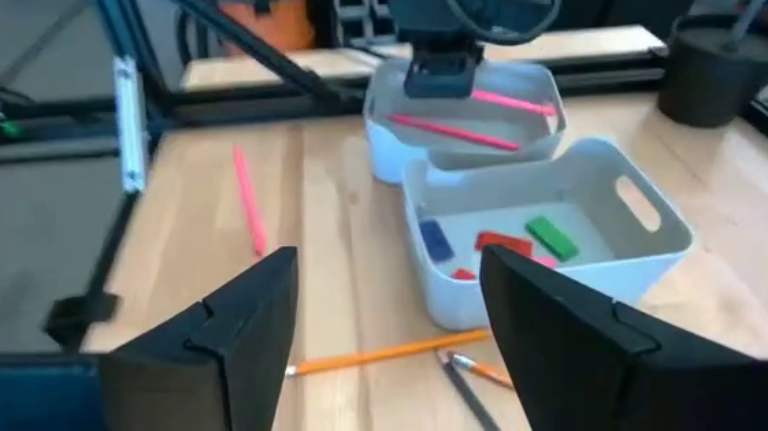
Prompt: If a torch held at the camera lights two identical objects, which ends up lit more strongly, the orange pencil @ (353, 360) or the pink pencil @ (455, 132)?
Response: the orange pencil

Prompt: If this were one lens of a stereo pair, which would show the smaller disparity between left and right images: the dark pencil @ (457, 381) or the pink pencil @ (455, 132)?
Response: the pink pencil

